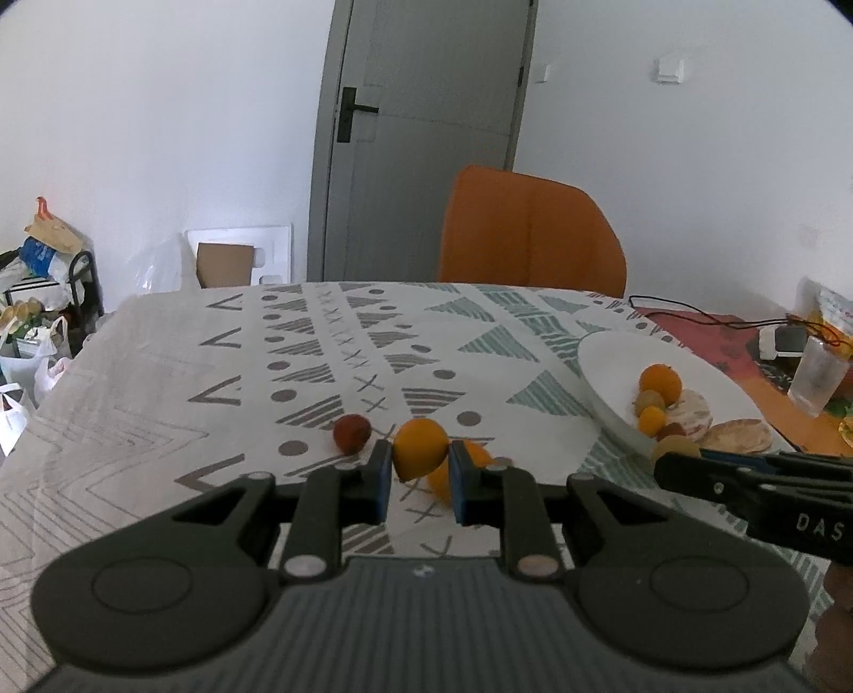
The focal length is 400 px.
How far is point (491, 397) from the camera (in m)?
0.31
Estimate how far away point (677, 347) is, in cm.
36.7
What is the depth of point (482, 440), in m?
0.27
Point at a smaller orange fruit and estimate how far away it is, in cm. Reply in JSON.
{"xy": [653, 419], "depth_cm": 27.4}
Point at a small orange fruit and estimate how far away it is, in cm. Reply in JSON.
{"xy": [659, 378], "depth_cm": 31.4}
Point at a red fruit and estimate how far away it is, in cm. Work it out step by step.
Position in the image: (351, 432)
Edge pixels: (338, 446), (366, 418)
Size in the image = √((366 − 338)² + (446 − 418)²) = 40 px
Actual size ≈ 2.5 cm
Distance = focal length × actual size / size in the image = 400 × 2.5 / 40 = 25.0 cm
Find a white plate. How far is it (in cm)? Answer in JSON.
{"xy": [611, 359], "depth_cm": 35.0}
